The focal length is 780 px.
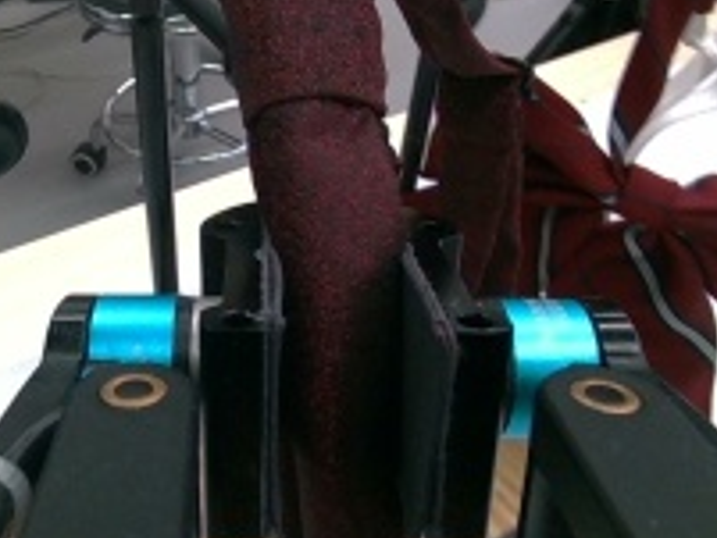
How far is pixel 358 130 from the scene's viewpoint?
79mm

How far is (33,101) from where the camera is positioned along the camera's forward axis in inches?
64.24

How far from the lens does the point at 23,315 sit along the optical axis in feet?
1.149

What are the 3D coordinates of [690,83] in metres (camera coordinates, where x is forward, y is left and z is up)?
(0.237, -0.095, 0.054)

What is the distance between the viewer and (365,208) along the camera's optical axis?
0.078m

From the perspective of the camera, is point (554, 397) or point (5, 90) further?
point (5, 90)

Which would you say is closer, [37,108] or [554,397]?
[554,397]

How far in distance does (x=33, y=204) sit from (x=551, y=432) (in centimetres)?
146.4

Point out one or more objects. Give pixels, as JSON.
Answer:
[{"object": "striped maroon bow tie", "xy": [672, 251]}]

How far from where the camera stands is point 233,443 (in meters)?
0.079

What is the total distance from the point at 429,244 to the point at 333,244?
14mm

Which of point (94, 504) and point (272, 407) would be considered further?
point (272, 407)

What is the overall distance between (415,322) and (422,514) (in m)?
0.020

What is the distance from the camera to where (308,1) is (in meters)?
0.079

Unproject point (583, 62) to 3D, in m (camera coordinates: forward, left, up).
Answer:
(0.563, -0.155, 0.146)

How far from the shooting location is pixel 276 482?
0.084 metres

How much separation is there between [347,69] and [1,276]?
1.123 ft

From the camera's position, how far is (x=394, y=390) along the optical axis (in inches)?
3.35
